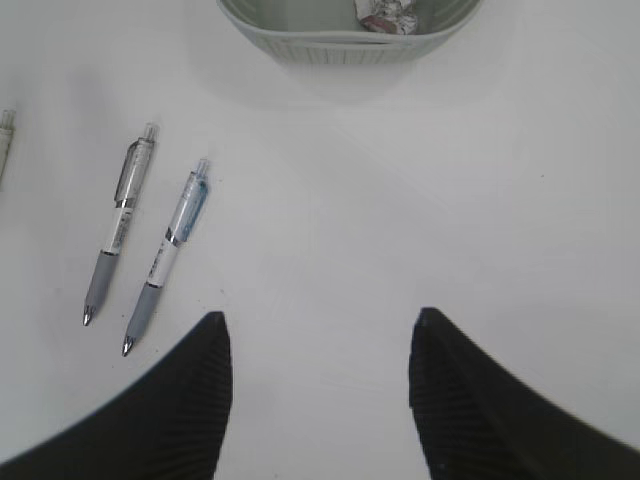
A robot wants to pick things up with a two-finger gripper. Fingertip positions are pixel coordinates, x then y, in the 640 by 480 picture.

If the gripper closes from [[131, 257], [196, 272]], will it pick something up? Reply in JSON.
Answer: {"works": true}

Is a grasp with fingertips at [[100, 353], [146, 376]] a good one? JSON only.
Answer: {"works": false, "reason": "misses"}

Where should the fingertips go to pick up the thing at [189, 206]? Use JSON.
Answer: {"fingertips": [[143, 252], [187, 270]]}

